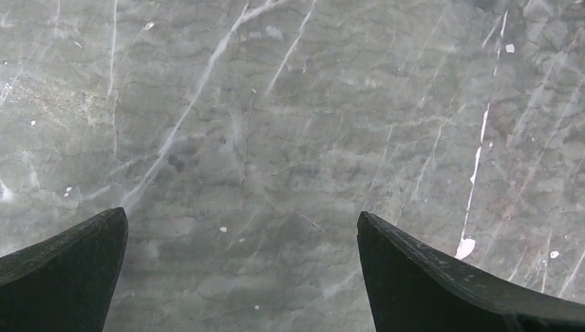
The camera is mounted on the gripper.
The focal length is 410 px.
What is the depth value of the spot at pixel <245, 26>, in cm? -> It's about 19.6 centimeters away.
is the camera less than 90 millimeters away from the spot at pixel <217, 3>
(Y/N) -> N
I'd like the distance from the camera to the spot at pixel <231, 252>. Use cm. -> 19.9 centimeters from the camera.
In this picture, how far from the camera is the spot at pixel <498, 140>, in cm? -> The camera is 26.6 centimeters from the spot at pixel <498, 140>.
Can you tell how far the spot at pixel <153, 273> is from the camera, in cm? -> 18.4 centimeters or so.
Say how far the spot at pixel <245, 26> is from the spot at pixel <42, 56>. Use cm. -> roughly 9.1 centimeters
